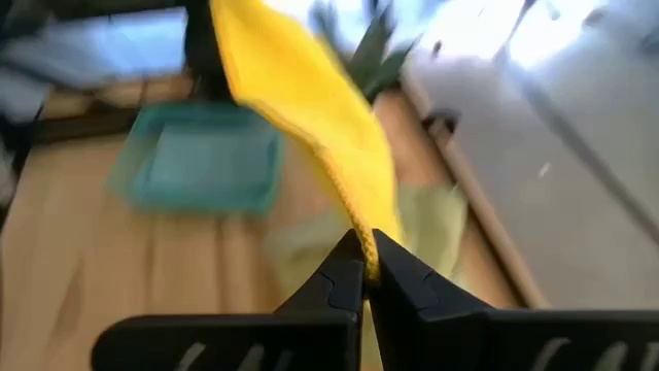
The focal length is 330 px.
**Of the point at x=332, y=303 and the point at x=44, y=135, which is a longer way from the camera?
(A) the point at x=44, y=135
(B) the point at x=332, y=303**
A

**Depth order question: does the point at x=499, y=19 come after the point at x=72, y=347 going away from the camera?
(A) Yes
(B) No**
A

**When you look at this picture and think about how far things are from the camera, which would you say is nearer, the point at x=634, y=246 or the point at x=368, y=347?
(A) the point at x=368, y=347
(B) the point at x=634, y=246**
A

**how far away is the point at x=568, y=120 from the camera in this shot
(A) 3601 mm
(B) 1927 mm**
B

